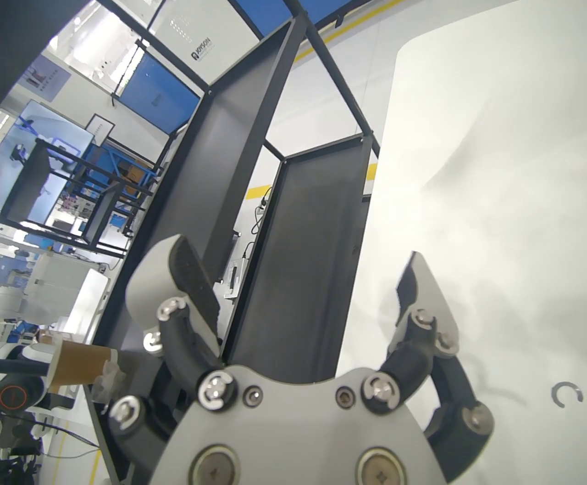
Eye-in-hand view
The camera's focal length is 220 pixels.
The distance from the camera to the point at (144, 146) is 339 centimetres.
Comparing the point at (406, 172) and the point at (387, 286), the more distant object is the point at (406, 172).
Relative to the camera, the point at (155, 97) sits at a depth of 302 centimetres.
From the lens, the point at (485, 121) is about 23 centimetres away.
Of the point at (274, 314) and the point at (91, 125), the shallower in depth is the point at (274, 314).
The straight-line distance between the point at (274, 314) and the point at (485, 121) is 61 centimetres.
